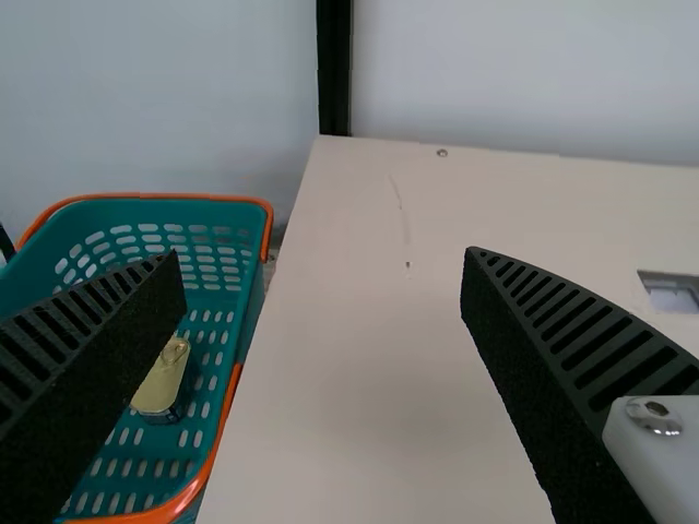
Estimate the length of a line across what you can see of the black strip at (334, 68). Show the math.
Real span ≈ 4.0 cm
Endpoints: (318, 68), (351, 68)
Span in the image = 351 − 318 = 33 px
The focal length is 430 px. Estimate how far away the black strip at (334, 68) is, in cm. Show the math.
Depth = focal length × real span / span in the image = 430 × 4.0 / 33 = 52.1 cm
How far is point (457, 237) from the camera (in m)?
0.450
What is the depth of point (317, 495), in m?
0.281
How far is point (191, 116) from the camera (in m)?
0.625
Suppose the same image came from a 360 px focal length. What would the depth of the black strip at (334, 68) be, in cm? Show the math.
Depth = focal length × real span / span in the image = 360 × 4.0 / 33 = 43.6 cm
